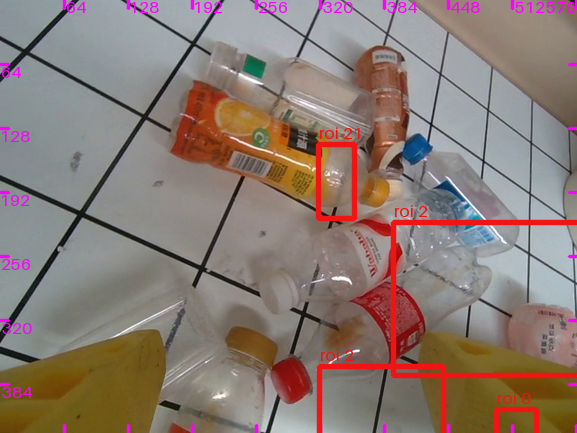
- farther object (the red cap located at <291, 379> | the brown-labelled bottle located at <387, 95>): The brown-labelled bottle.
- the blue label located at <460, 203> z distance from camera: 38.3 cm.
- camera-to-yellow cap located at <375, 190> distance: 34.2 cm.
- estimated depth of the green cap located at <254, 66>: 31.7 cm.
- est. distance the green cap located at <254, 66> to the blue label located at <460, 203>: 25.6 cm.
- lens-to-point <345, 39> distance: 44.9 cm.
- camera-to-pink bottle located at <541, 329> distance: 37.5 cm.
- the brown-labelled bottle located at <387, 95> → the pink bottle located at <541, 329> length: 29.7 cm.
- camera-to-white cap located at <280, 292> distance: 26.7 cm.
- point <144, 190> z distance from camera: 29.1 cm.
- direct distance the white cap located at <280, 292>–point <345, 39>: 34.5 cm.
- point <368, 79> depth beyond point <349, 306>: 8.2 cm.
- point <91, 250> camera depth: 26.2 cm.
